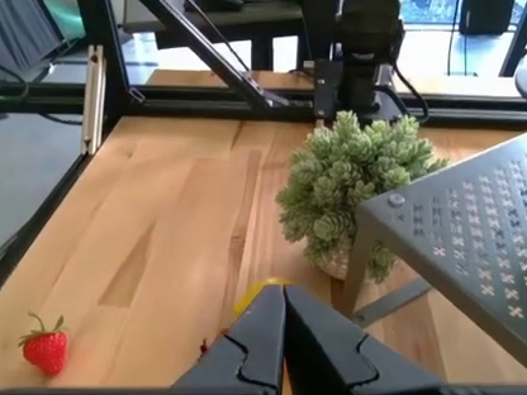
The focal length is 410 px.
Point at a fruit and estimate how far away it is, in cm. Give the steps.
Location: (42, 343)
Edge pixels: (19, 342), (66, 346)
Span in the image = sqrt((66 - 19)^2 + (346 - 342)^2) = 47 px
True span: about 3.5 cm
Depth = focal length * true span / span in the image = 410 * 3.5 / 47 = 30.5 cm
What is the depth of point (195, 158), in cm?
54.3
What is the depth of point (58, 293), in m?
0.384
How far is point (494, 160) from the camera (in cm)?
28.7
